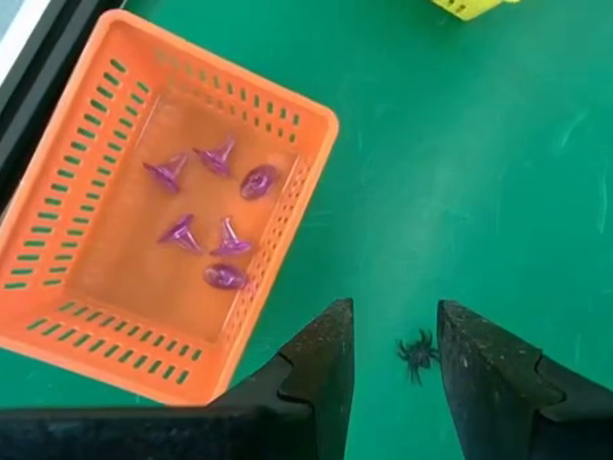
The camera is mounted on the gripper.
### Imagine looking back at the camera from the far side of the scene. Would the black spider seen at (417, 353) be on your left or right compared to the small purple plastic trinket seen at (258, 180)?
Left

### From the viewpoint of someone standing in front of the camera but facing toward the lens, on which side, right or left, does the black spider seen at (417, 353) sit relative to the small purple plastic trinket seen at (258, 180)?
Left

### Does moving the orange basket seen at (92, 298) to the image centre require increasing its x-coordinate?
Yes

